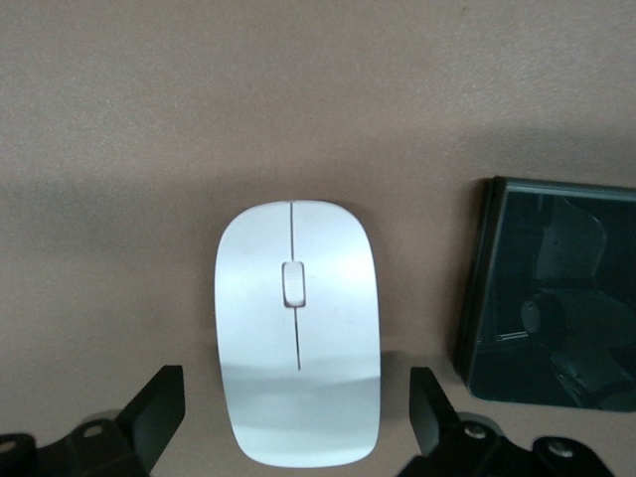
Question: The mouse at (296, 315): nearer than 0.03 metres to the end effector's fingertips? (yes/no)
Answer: no

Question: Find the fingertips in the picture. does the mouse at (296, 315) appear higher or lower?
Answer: higher

